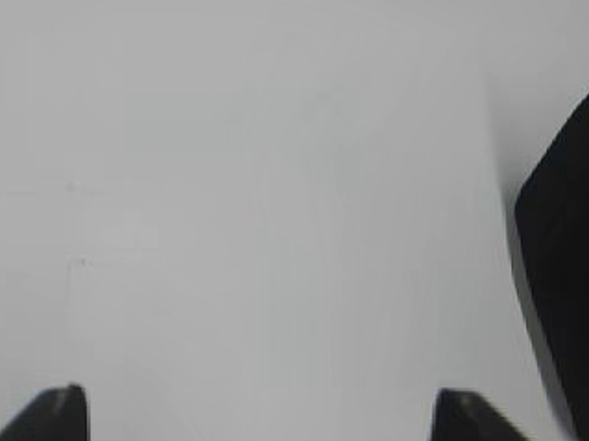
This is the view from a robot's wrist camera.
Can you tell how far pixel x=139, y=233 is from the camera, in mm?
343mm
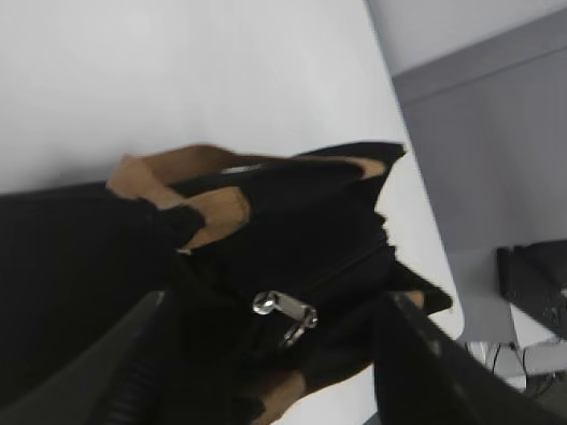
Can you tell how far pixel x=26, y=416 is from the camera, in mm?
71mm
